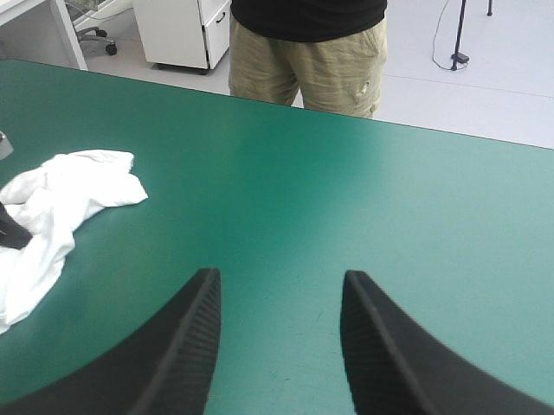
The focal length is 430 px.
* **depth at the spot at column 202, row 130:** 0.755 m.
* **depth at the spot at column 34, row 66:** 0.944 m.
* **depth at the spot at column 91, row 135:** 0.750 m.
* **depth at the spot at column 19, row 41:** 2.406 m.
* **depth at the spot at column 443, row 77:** 2.296 m.
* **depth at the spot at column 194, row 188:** 0.645 m.
